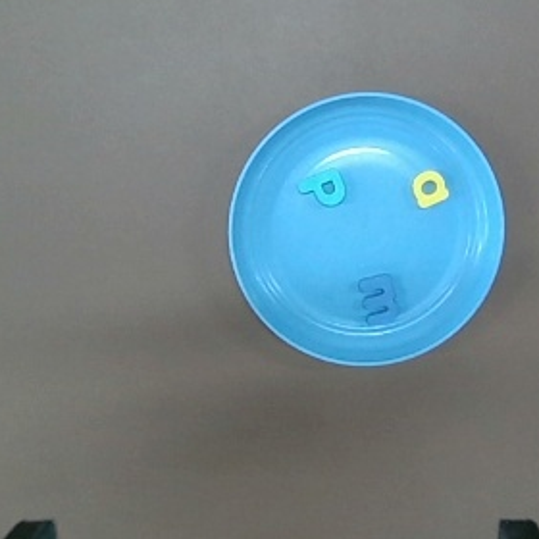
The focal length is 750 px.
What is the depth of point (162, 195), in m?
0.547
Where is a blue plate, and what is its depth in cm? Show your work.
Position in the image: (366, 226)
Edge pixels: (230, 229), (503, 229)
Apparent span = 503 - 230 = 273 px
True span: about 19.5 cm
Distance from the camera = focal length * true span / apparent span = 750 * 19.5 / 273 = 53.6 cm
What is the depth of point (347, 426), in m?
0.581
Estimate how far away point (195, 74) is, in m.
0.535
